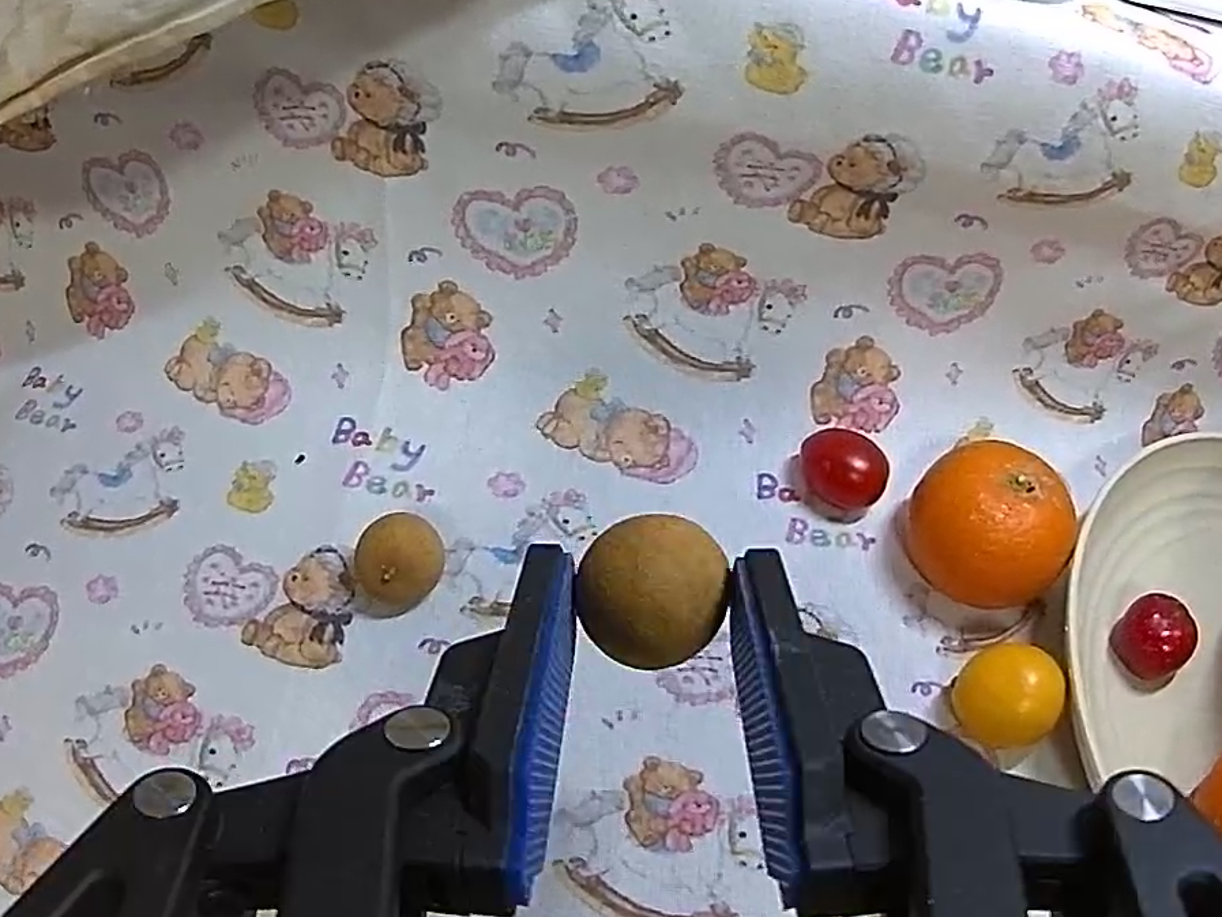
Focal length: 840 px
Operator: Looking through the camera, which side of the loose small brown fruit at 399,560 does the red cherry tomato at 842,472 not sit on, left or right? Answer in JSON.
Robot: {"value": "left"}
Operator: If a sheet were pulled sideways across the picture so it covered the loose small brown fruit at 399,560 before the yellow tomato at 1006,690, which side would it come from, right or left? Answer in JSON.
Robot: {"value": "left"}
